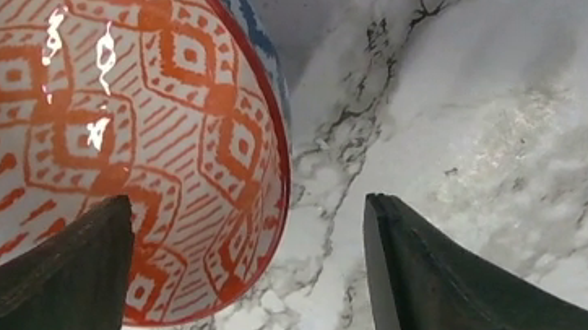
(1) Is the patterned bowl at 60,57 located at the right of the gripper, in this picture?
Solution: Nope.
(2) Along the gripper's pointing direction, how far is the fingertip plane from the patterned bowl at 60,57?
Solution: About 0.06 m.
